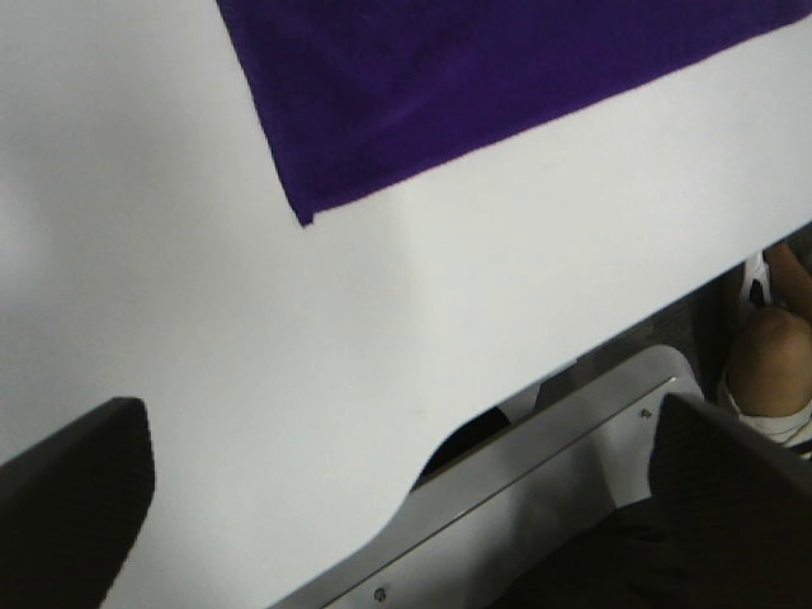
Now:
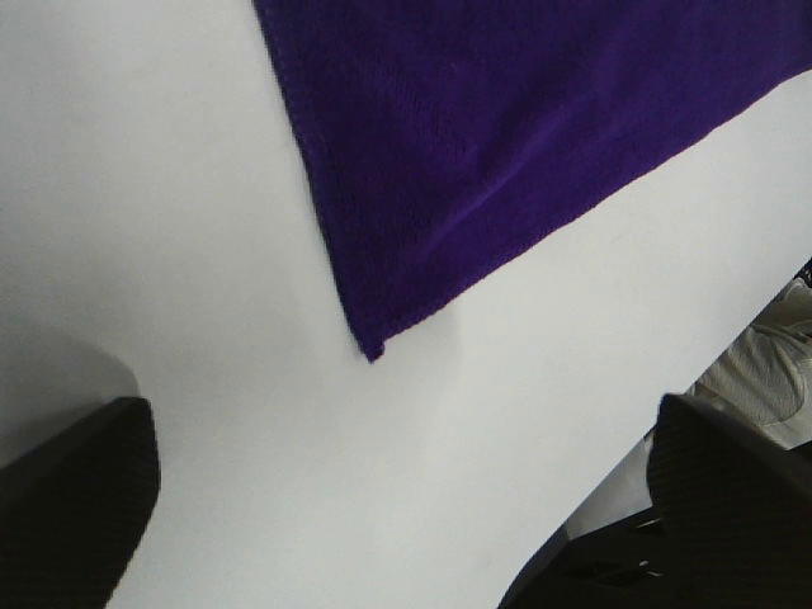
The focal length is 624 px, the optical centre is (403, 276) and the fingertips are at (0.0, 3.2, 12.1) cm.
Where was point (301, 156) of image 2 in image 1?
[244, 76]
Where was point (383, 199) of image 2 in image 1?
[309, 110]
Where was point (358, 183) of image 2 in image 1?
[288, 97]
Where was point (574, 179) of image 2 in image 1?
[493, 110]
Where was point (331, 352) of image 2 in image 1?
[273, 217]
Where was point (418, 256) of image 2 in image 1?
[341, 154]
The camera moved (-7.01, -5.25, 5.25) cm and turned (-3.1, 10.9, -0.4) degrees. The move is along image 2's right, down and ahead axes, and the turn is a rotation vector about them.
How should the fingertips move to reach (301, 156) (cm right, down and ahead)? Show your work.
In image 1: (244, 76)
Lens distortion: small
With the camera's turn undone = (244, 76) rotated by (3.1, -10.9, 0.4) degrees = (106, 20)
Disparity in x = 106 - 301 = -195 px
Pixels from centre = 106 - 403 = -297 px
Depth = (focal length * move right - pixels from centre * move ahead) / disparity = (624 * (-7.01) - (-297) * 5.25) / (-195) = (-4374.24 - (-1559.25)) / (-195) = -2814.99 / (-195) = 14.4 cm
Right of the camera = (x - centre x) * depth / focal length = (301 - 403) * 14.4 / 624 = -2.4 cm
Down from the camera = (y - centre y) * depth / focal length = (156 - 276) * 14.4 / 624 = -2.8 cm
From the fingertips = (right, down, depth) - fingertips = (-2.4, -2.8, 14.4) - (0.0, 3.2, 12.1) = (-2.4, -6.0, 2.3) cm
Is that point where the fingertips would close? no
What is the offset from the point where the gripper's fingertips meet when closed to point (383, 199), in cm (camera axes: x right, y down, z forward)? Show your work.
In image 1: (309, 110)
Lens distortion: small
With the camera's turn undone = (309, 110) rotated by (3.1, -10.9, 0.4) degrees = (181, 63)
Disparity in x = 181 - 383 = -202 px
Pixels from centre = 181 - 403 = -222 px
Depth = (focal length * move right - pixels from centre * move ahead) / disparity = (624 * (-7.01) - (-222) * 5.25) / (-202) = (-4374.24 - (-1165.5)) / (-202) = -3208.74 / (-202) = 15.9 cm
Right of the camera = (x - centre x) * depth / focal length = (383 - 403) * 15.9 / 624 = -0.5 cm
Down from the camera = (y - centre y) * depth / focal length = (199 - 276) * 15.9 / 624 = -2.0 cm
From the fingertips = (right, down, depth) - fingertips = (-0.5, -2.0, 15.9) - (0.0, 3.2, 12.1) = (-0.5, -5.2, 3.8) cm
Is that point where the fingertips would close? no
